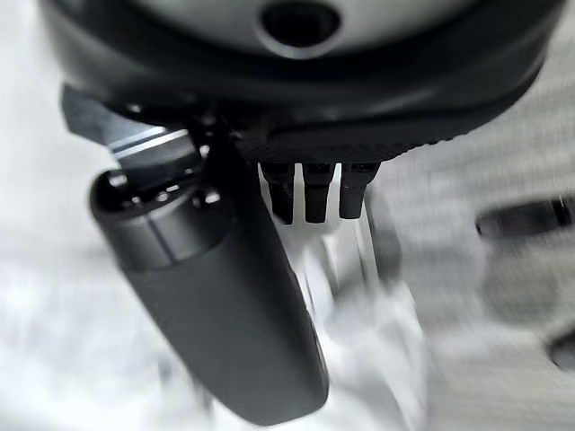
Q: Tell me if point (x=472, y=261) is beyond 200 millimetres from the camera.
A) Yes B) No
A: A
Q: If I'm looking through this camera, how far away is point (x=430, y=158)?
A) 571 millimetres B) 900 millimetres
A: A
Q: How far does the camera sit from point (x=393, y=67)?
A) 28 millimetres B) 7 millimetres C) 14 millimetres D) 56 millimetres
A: D
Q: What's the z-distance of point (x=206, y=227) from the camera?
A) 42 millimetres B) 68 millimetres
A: B
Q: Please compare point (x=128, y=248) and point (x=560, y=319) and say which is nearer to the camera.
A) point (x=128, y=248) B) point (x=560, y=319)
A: A
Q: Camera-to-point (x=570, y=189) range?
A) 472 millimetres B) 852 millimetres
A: A
